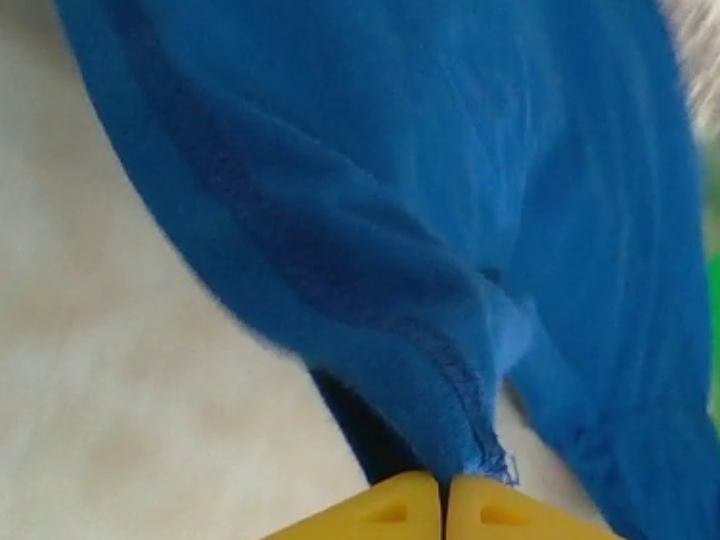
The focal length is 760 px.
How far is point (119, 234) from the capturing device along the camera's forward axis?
314 mm

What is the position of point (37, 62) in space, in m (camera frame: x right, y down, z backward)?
(-0.126, -0.082, -0.305)

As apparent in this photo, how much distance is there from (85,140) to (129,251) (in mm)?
48

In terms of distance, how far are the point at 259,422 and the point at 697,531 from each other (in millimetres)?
286

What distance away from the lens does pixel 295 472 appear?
0.349 m

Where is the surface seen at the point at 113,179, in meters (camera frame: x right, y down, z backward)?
(-0.100, -0.037, -0.318)

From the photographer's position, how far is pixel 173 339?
321 millimetres

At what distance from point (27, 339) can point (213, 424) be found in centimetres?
8.2

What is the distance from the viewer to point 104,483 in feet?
0.955

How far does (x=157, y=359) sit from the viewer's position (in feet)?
1.032

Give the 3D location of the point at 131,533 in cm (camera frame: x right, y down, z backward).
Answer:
(-8.5, 9.8, -29.4)

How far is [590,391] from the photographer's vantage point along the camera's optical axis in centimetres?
46.8

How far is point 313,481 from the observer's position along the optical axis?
354 millimetres

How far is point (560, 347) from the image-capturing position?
1.486 ft

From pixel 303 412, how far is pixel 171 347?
0.073 meters

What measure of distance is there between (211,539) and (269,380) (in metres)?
0.070

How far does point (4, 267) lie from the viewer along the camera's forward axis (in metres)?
0.282

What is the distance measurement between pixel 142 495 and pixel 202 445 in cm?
3.1
